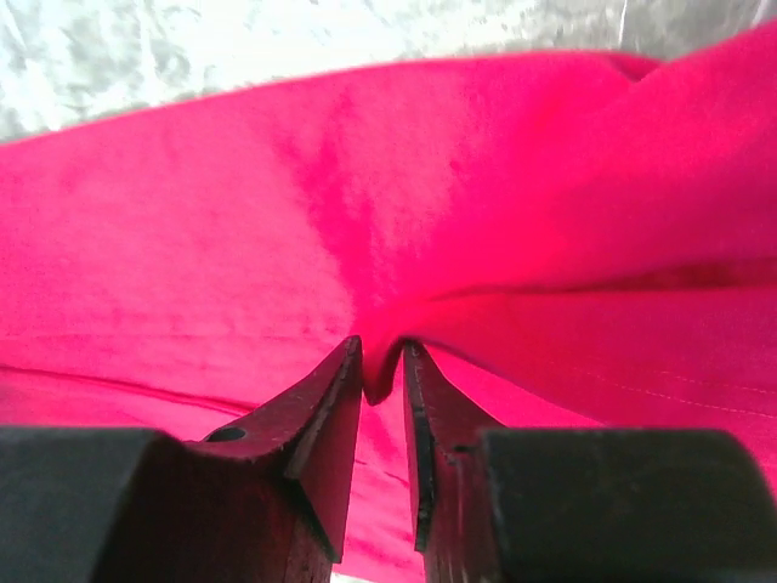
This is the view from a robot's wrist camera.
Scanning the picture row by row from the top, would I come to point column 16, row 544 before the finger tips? No.
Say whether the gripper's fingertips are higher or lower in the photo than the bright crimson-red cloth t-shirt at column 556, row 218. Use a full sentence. In the photo, the gripper's fingertips appear lower than the bright crimson-red cloth t-shirt at column 556, row 218.
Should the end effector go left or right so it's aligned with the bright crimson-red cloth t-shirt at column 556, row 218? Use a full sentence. From the hand's current position, the bright crimson-red cloth t-shirt is to the right.
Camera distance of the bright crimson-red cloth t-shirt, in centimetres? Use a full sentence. Looking through the camera, the bright crimson-red cloth t-shirt is about 14.3 cm away.
